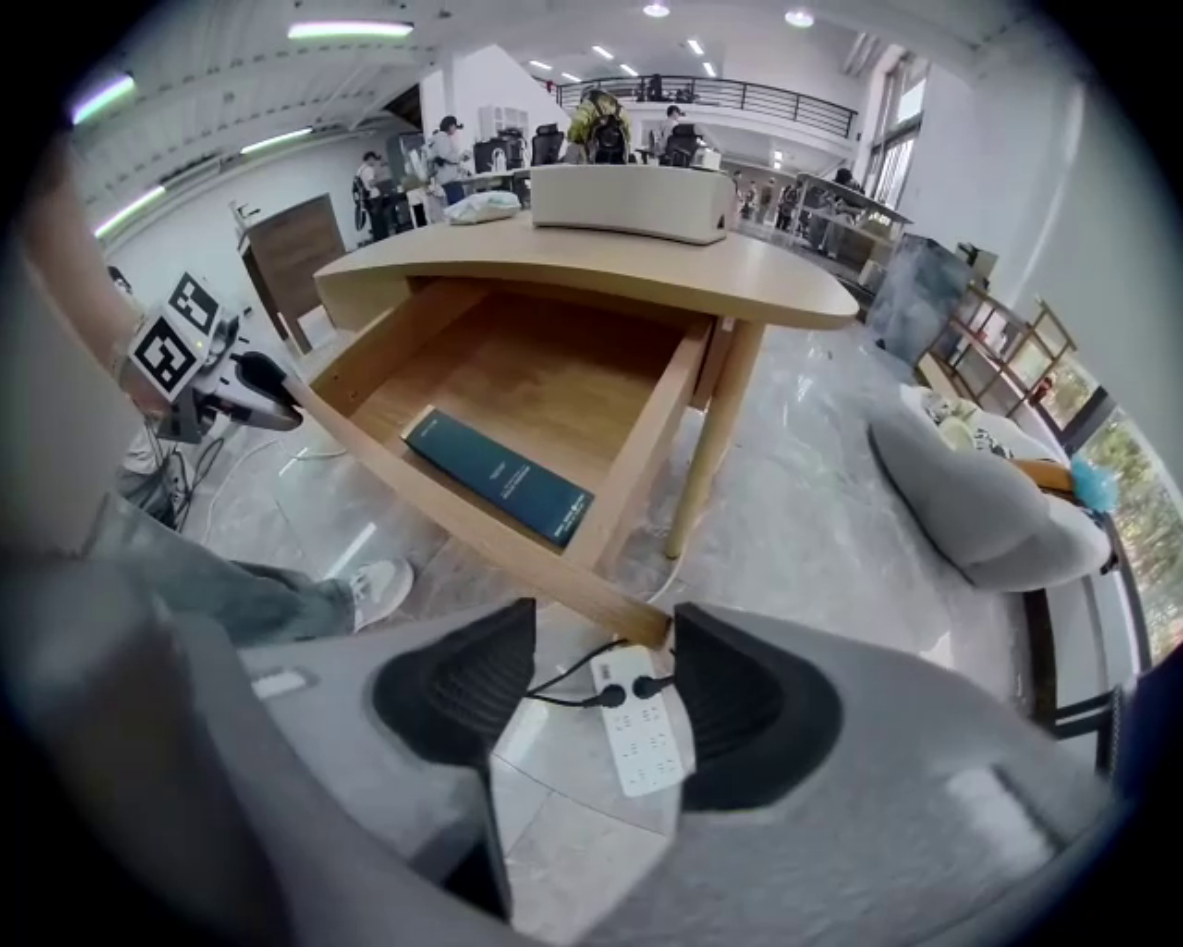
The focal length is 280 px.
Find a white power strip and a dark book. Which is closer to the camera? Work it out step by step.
White power strip: pixel (638, 727), depth ≈ 31.6 cm
Dark book: pixel (548, 504), depth ≈ 18.6 cm
Compare the depths: 18.6 < 31.6
Answer: dark book
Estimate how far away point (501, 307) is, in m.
0.35
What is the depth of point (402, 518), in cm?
54.2
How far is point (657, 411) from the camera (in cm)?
16.4
